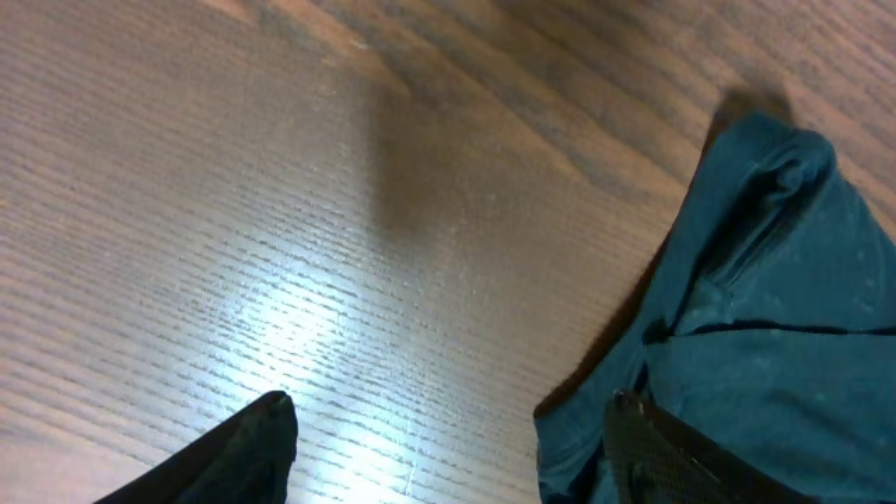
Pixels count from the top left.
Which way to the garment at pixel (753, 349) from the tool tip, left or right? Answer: right
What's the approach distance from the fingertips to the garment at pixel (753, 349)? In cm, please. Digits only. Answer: 9.7
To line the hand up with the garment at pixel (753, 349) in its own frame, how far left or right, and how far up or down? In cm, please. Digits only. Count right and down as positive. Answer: [14.0, 5.9]
